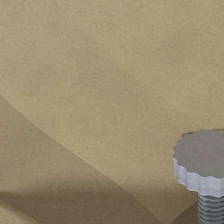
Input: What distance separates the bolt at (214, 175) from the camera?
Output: 114 millimetres
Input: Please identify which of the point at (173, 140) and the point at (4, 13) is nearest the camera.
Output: the point at (4, 13)
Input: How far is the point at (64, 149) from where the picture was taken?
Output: 142 millimetres
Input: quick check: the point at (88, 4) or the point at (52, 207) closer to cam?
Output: the point at (88, 4)
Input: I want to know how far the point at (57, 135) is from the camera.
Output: 139 millimetres
